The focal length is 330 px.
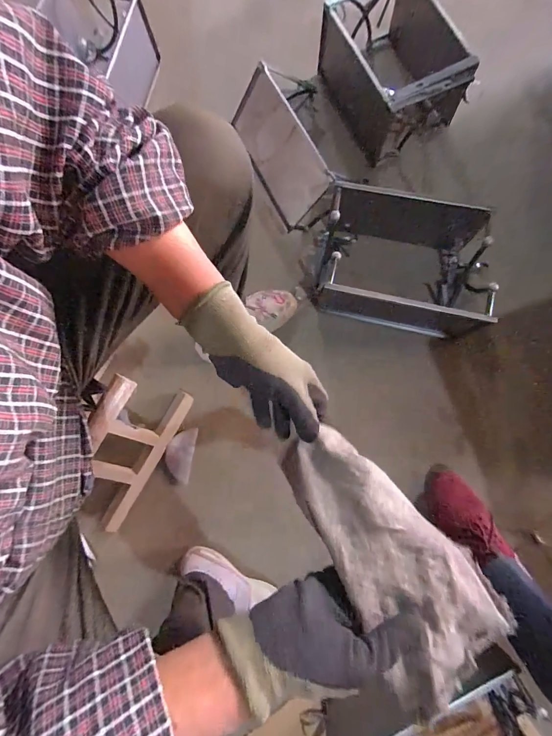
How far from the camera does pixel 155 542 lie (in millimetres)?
698

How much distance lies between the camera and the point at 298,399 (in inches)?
11.47

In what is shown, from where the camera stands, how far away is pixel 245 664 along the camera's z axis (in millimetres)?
232

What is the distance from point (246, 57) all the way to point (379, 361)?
1134mm

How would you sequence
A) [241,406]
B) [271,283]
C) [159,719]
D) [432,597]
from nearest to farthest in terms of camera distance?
[159,719]
[432,597]
[241,406]
[271,283]

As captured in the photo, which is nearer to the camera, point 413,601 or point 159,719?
point 159,719

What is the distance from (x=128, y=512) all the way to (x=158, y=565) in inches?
4.94

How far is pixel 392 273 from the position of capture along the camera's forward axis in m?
0.793

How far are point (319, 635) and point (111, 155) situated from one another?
1.271ft

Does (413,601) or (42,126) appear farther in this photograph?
(413,601)

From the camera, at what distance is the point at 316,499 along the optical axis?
0.317 metres

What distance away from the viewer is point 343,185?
660 mm

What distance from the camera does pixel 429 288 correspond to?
78.4cm

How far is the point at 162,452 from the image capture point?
718 millimetres

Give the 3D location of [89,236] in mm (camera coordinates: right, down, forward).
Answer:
(-143, -101, 253)

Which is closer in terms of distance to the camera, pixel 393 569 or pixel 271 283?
pixel 393 569

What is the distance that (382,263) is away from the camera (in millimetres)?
788

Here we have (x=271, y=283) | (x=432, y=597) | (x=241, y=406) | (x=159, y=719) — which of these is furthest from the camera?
(x=271, y=283)

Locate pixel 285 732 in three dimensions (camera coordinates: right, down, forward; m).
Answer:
(0.017, 0.689, 0.624)

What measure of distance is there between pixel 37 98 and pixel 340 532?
407 mm

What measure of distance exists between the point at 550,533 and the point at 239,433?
2.117 feet

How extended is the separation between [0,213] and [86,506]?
649 millimetres

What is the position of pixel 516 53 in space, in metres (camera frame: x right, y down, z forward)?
(0.814, -1.068, 1.122)
